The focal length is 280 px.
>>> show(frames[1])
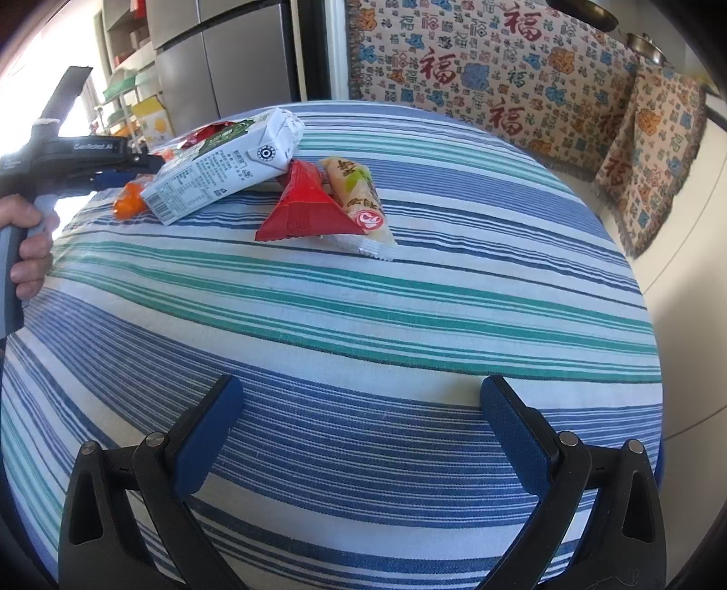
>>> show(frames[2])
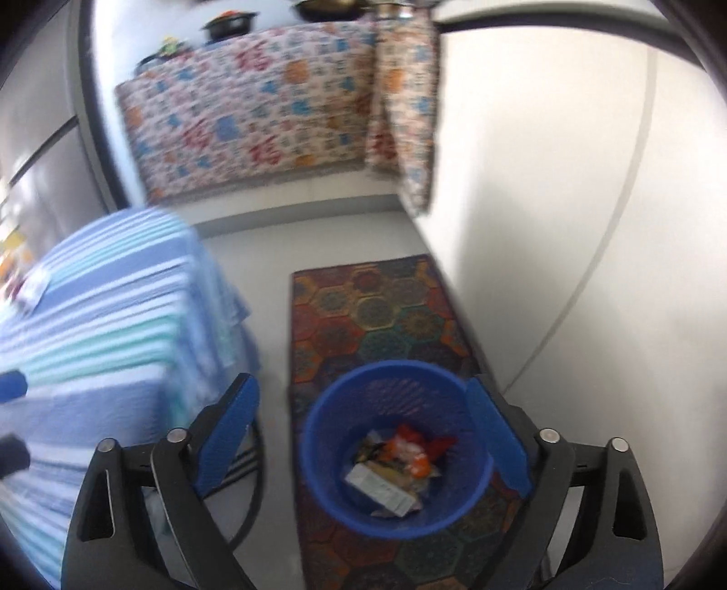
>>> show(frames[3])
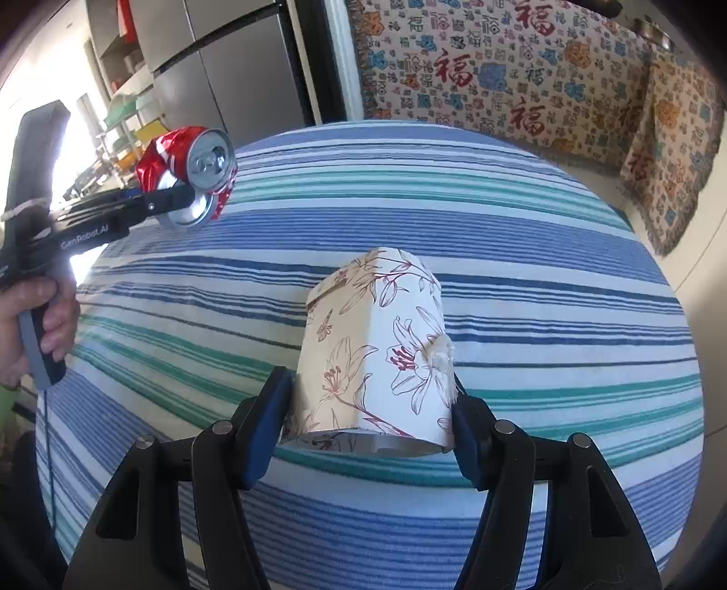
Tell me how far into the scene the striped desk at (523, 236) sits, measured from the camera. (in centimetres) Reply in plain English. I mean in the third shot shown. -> About 17.3 cm from the camera.
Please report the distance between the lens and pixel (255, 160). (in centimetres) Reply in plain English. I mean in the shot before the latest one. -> 84.3 cm from the camera.
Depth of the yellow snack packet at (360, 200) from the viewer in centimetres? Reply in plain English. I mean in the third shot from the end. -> Estimated at 14.5 cm.
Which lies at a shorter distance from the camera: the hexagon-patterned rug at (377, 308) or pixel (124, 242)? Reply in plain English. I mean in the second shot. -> It's pixel (124, 242).
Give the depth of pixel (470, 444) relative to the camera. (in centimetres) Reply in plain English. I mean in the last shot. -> It's about 7.2 cm away.
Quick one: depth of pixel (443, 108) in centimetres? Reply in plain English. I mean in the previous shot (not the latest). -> The camera is 50.9 cm from pixel (443, 108).
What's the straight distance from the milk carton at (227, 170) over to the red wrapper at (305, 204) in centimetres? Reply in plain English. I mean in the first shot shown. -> 7.5 cm or so.
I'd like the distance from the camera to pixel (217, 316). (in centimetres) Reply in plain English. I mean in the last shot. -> 16.6 cm or so.
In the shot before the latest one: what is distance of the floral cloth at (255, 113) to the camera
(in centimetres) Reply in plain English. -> About 71.7 cm from the camera.
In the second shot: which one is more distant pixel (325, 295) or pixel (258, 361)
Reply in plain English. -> That would be pixel (325, 295).
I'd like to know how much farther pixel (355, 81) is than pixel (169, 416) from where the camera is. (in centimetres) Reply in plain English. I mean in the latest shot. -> Something like 56.1 cm.
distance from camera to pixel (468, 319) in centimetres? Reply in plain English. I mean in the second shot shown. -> Depth: 59.8 cm.
